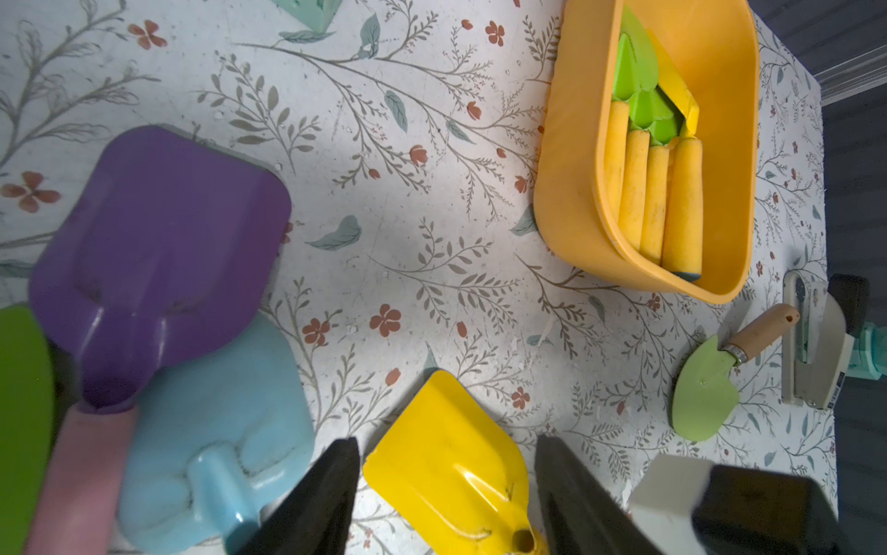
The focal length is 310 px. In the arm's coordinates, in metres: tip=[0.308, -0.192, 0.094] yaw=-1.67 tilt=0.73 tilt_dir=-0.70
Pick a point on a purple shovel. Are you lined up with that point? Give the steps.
Purple shovel: pixel (158, 249)
Going straight down, the gripper lands at: (375, 395)
Gap right in the picture: about -0.088 m
Gap up in the picture: about 0.063 m
Picture right, in the arm's axes = (cos(yaw), sin(yaw)) = (cos(-1.67), sin(-1.67)) = (-0.099, -0.995)
Picture up, in the arm's axes = (-sin(yaw), cos(yaw)) = (0.995, -0.099)
Move = gap right * picture right + gap up * picture up = -0.088 * (-0.099, -0.995) + 0.063 * (0.995, -0.099) = (0.071, 0.081) m
Target = tip + move = (0.308, -0.192) + (0.071, 0.081) = (0.379, -0.111) m
Distance to move = sqrt(0.071^2 + 0.081^2) = 0.108 m
Lined up (within 0.02 m)? 0.108 >= 0.02, so no
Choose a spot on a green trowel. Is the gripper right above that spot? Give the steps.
Green trowel: pixel (705, 394)
Going straight down, the gripper lands at: (375, 395)
Gap right in the picture: about 0.302 m
Gap up in the picture: about -0.028 m
Picture right, in the arm's axes = (cos(yaw), sin(yaw)) = (cos(-1.67), sin(-1.67)) = (-0.099, -0.995)
Picture up, in the arm's axes = (-sin(yaw), cos(yaw)) = (0.995, -0.099)
Move = gap right * picture right + gap up * picture up = 0.302 * (-0.099, -0.995) + (-0.028) * (0.995, -0.099) = (-0.058, -0.298) m
Target = tip + move = (0.308, -0.192) + (-0.058, -0.298) = (0.250, -0.490) m
Distance to move = sqrt((-0.058)^2 + (-0.298)^2) = 0.304 m
Lined up (within 0.02 m)? 0.304 >= 0.02, so no
